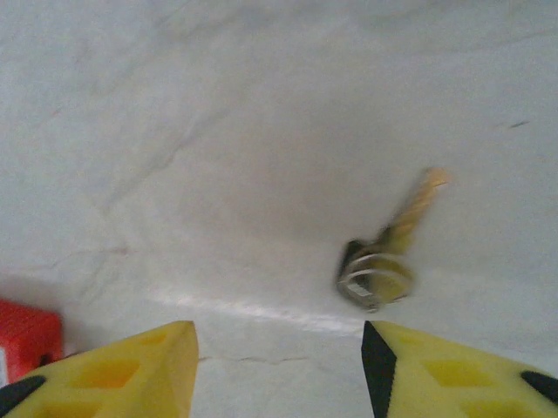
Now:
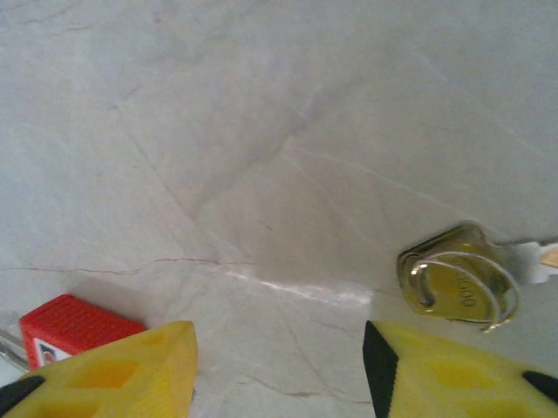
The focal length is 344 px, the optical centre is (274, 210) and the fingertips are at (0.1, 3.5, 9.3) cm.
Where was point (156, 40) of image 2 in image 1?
[75, 75]
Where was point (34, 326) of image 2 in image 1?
out of view
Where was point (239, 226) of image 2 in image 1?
[143, 221]
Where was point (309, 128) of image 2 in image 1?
[192, 144]
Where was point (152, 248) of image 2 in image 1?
[68, 243]
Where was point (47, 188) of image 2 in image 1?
out of view
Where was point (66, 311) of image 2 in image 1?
out of view
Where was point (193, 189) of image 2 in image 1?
[104, 191]
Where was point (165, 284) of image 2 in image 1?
[80, 274]
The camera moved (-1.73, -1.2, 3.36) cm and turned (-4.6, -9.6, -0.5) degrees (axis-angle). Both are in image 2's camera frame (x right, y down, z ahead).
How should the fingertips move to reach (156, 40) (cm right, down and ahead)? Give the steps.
In image 1: (75, 75)
Lens distortion: small, but the parallax is too slight for a reliable depth
Depth by eye ≈ 9.4 cm
Right of the camera = (x − centre x) × depth ÷ focal length = (156 − 274) × 9.4 ÷ 344 = -3.2 cm
Down from the camera = (y − centre y) × depth ÷ focal length = (40 − 210) × 9.4 ÷ 344 = -4.6 cm
Offset = (right, down, depth) − fingertips = (-3.2, -4.6, 9.4) − (0.1, 3.5, 9.3) = (-3.3, -8.1, 0.1) cm
Is that point where the fingertips would close? no
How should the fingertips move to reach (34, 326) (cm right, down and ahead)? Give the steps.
In image 1: out of view, so can't triangulate
Depth by eye ≈ 12.8 cm
Right of the camera ≈ -9.1 cm
Down from the camera ≈ 4.4 cm
Offset = (right, down, depth) − fingertips = (-9.1, 4.4, 12.8) − (0.1, 3.5, 9.3) = (-9.2, 0.9, 3.5) cm
Is that point where the fingertips would close? no
